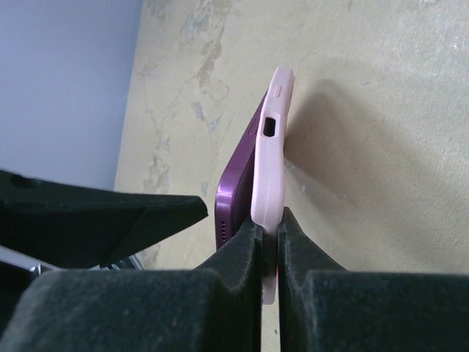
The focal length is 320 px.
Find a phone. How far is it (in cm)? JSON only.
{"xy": [269, 174], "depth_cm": 12.1}
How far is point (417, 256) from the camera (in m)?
0.179
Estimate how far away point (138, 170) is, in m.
0.527
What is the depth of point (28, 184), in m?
0.125
